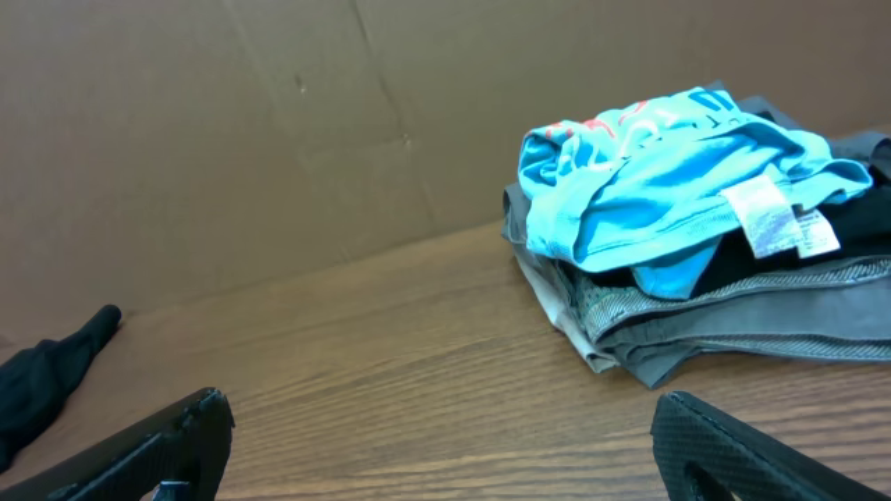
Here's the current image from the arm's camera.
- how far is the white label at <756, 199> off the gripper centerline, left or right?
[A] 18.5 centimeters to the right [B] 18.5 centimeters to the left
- [A]
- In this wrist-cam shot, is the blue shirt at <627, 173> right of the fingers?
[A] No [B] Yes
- [B]
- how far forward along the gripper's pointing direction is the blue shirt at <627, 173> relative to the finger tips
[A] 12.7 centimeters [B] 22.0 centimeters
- [B]
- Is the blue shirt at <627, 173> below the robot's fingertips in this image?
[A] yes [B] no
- [B]
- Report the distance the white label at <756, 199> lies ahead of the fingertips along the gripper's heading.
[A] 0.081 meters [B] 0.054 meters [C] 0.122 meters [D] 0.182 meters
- [D]
